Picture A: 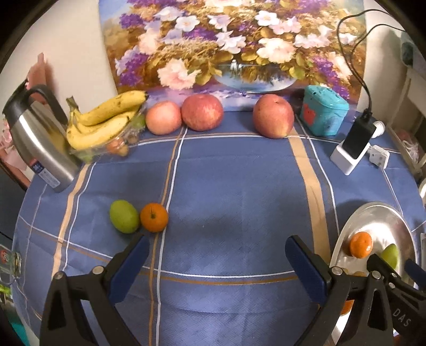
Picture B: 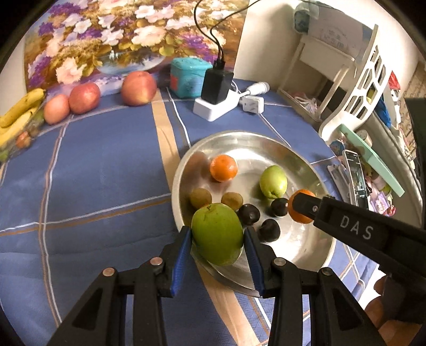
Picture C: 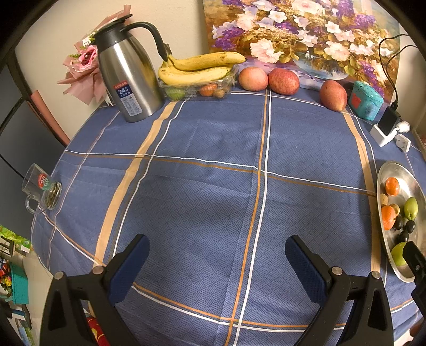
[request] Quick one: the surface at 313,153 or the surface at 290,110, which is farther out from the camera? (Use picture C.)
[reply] the surface at 290,110
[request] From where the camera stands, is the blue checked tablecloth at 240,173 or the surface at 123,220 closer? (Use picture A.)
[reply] the surface at 123,220
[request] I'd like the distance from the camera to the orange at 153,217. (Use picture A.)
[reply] 187 mm
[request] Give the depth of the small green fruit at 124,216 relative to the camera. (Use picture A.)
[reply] 184 mm
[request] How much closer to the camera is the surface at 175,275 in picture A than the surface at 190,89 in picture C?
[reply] 170 mm
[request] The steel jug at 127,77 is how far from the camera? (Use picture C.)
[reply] 259 mm
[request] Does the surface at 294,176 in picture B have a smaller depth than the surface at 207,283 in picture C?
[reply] no
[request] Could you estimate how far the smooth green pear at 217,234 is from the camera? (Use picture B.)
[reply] 108 mm
